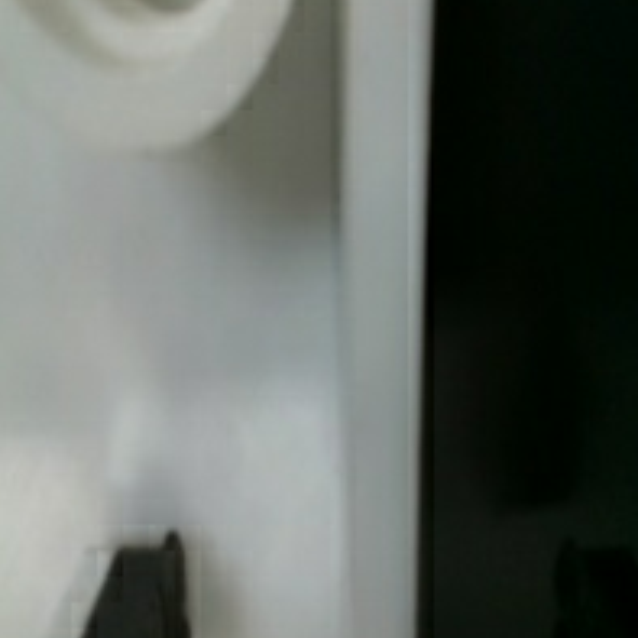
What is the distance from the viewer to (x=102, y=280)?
80 millimetres

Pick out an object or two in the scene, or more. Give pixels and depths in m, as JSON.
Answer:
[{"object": "white panel", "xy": [163, 344], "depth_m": 0.083}, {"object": "round socket", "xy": [170, 27], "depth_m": 0.069}, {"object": "black table", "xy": [568, 280], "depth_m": 0.085}]

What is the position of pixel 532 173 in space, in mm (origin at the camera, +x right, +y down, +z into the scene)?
(34, -13, 81)

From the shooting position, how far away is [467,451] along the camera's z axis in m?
0.091

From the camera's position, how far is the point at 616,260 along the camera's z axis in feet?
0.277

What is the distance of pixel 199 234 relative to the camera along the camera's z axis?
3.11 inches

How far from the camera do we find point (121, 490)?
0.289 ft

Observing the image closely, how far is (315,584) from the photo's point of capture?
0.093 metres

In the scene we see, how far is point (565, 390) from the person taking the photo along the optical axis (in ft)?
0.293

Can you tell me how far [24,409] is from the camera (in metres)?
0.084

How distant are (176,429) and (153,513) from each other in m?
0.010

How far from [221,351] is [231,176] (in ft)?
0.054

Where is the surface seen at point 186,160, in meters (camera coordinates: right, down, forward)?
(-0.020, -0.013, 0.076)

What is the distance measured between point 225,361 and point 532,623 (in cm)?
6.7
